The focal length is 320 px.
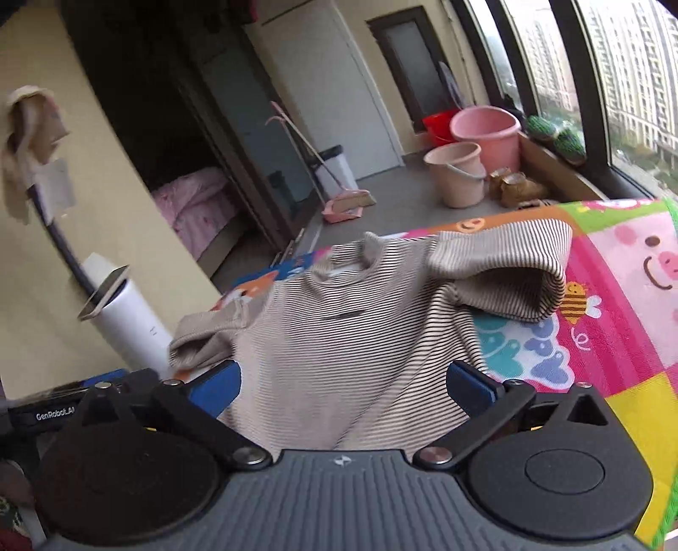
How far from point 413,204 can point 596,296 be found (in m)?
1.58

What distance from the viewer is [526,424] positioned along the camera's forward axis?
0.08 metres

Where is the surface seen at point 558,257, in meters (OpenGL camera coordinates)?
(0.187, 0.026, -0.226)

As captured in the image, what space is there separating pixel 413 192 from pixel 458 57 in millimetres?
1139

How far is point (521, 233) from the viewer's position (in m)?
0.27

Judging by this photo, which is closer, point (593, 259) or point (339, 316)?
point (593, 259)

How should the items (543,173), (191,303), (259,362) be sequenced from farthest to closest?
(543,173) → (191,303) → (259,362)

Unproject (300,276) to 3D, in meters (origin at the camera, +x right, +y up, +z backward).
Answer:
(-0.062, 0.017, -0.486)

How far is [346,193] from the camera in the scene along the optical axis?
1971 millimetres

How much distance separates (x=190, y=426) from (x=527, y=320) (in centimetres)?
28.5

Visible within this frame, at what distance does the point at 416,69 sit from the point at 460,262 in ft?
7.45

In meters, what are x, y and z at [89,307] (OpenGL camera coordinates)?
(-0.475, -0.037, -0.458)

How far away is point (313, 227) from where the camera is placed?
2001 millimetres

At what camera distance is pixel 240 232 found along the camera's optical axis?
2327 mm

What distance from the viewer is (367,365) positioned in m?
0.30

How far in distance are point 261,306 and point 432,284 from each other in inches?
9.78

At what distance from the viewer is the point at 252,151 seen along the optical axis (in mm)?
1591

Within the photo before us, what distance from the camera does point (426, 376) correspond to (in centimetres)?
25.5

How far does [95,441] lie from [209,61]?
2015 mm

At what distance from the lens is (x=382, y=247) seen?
1.324 ft

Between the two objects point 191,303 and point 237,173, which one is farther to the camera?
point 237,173

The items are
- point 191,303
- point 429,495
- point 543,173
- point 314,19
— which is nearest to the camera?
point 429,495

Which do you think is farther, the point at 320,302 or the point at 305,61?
the point at 305,61
